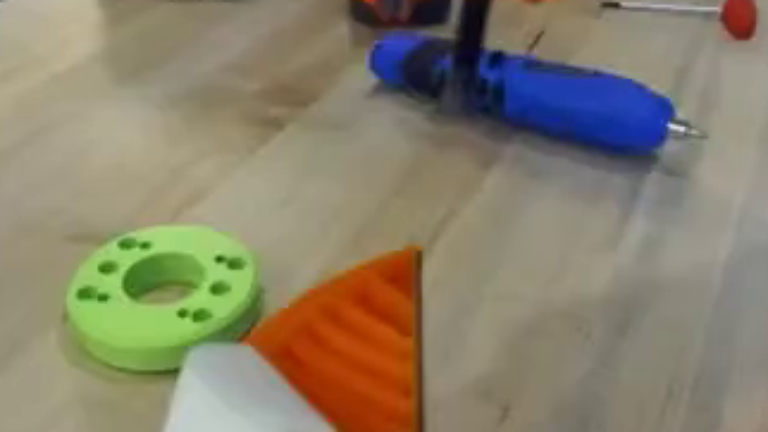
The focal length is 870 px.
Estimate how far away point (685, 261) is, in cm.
46.5
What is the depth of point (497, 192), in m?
0.512
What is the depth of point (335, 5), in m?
0.726
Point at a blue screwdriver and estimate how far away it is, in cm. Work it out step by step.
Location: (583, 106)
Endpoints: (371, 52), (704, 136)
Size in pixels = sqrt((704 - 371)^2 + (136 - 52)^2) = 343 px
Real size ≈ 22.7 cm
Distance from the camera = focal length * real size / size in pixels = 870 * 22.7 / 343 = 57.6 cm
